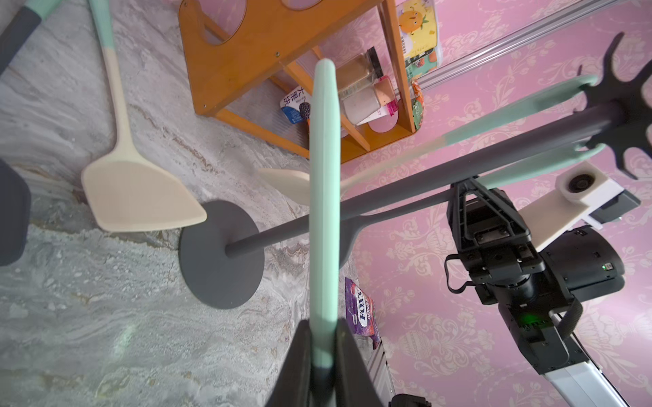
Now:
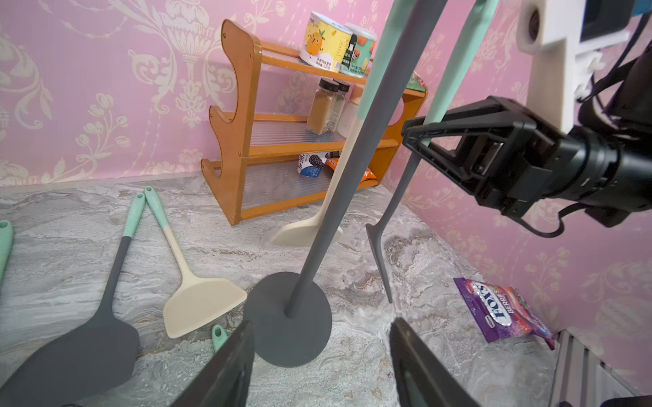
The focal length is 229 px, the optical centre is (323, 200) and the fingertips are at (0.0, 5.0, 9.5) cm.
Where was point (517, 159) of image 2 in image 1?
[506, 250]
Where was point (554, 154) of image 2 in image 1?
[532, 264]
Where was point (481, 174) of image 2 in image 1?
[478, 242]
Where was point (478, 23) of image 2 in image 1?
[571, 158]
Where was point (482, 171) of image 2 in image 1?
[480, 240]
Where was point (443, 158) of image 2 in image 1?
[465, 212]
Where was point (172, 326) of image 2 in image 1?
[99, 209]
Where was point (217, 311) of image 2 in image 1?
[166, 222]
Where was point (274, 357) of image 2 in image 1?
[200, 291]
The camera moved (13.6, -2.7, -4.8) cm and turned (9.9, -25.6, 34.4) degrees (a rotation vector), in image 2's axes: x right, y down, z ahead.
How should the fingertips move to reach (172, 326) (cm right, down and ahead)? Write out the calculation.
In image 1: (99, 209)
Lens distortion: small
Without the rotation = (99, 209) rotated by (-9.9, 25.6, -34.4) degrees = (277, 317)
Disparity in x = 277 - 172 = 105 px
Pixels from centre = 277 - 323 = -46 px
Depth = (focal length × move right - pixels from centre × move ahead) / disparity = (229 × 13.6 - (-46) × (-4.8)) / 105 = (3114.4 - 220.8) / 105 = 2893.6 / 105 = 27.6 cm
Right of the camera ≈ -18.3 cm
Down from the camera ≈ 14.4 cm
From the fingertips = (right, down, depth) - fingertips = (-18.3, 14.4, 27.6) - (0.0, 5.0, 9.5) = (-18.3, 9.4, 18.1) cm
Between the fingers? no
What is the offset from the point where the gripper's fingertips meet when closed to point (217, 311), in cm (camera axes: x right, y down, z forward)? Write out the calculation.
In image 1: (166, 222)
Lens distortion: small
Without the rotation = (166, 222) rotated by (-9.9, 25.6, -34.4) degrees = (323, 304)
Disparity in x = 323 - 217 = 106 px
Pixels from centre = 323 - 323 = 0 px
Depth = (focal length × move right - pixels from centre × move ahead) / disparity = (229 × 13.6 - 0 × (-4.8)) / 106 = (3114.4 - 0) / 106 = 3114.4 / 106 = 29.4 cm
Right of the camera ≈ -13.6 cm
Down from the camera ≈ 13.5 cm
From the fingertips = (right, down, depth) - fingertips = (-13.6, 13.5, 29.4) - (0.0, 5.0, 9.5) = (-13.6, 8.5, 19.9) cm
Between the fingers? no
